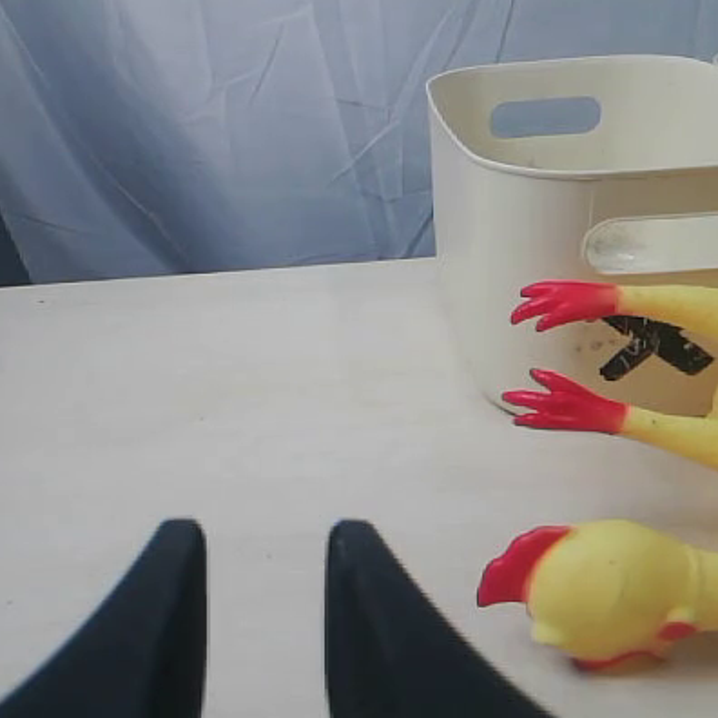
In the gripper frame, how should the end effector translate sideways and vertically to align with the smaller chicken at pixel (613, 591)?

Right: 12.0 cm and down: 11.6 cm.

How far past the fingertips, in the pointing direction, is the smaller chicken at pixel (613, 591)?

15.9 cm.

